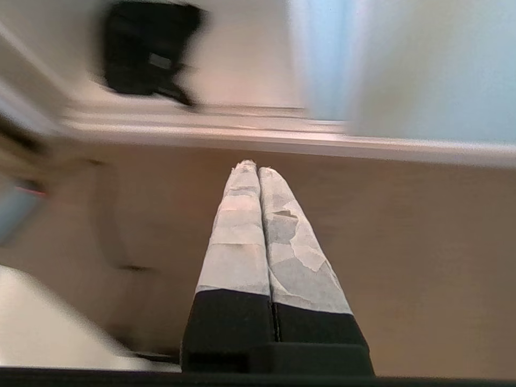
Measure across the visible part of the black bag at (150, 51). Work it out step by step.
Actual span ~ 25.3 cm
Endpoints: (103, 47), (182, 54)
Span in the image = sqrt((182 - 103)**2 + (54 - 47)**2) = 79 px
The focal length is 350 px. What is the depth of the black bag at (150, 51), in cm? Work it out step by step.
Distance from the camera = focal length * actual span / span in the image = 350 * 25.3 / 79 = 112.1 cm
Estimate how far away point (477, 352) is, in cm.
74.3
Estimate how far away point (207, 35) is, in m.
1.115
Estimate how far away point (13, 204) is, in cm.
109.2
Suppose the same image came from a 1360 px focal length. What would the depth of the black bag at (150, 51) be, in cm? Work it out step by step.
Distance from the camera = focal length * actual span / span in the image = 1360 * 25.3 / 79 = 435.5 cm
